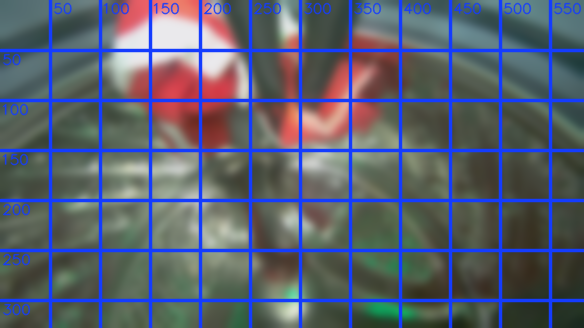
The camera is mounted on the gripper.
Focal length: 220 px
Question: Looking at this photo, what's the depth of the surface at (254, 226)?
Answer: 360mm

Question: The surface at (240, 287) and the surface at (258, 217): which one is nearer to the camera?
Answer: the surface at (240, 287)

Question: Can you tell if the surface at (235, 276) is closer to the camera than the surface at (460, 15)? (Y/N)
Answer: N

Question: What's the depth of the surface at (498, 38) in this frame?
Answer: 140mm

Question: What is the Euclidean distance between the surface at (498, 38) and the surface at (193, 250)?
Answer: 410mm

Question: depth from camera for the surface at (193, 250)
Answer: 330mm

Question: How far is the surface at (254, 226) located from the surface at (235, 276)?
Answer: 77mm

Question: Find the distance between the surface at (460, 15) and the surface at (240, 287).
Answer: 378mm

